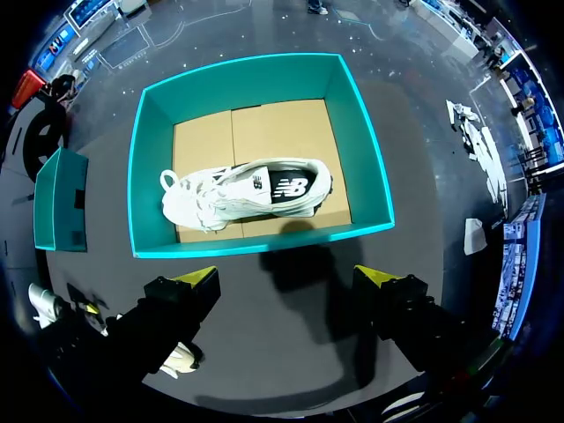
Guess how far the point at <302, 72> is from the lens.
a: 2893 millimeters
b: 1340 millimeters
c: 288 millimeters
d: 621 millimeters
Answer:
c
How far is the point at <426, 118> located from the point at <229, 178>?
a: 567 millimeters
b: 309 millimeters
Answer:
a
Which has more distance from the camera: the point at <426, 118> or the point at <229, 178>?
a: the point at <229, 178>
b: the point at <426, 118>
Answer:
b
